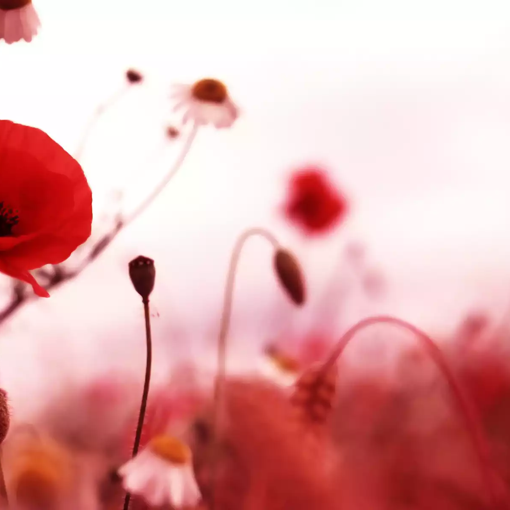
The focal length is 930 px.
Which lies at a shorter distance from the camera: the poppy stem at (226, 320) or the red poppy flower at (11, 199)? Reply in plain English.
Of the poppy stem at (226, 320) and the red poppy flower at (11, 199), nearest the camera position is the red poppy flower.
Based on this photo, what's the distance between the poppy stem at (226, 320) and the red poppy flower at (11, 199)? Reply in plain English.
A string stretched from the poppy stem at (226, 320) to the red poppy flower at (11, 199) would measure 5.6 in.
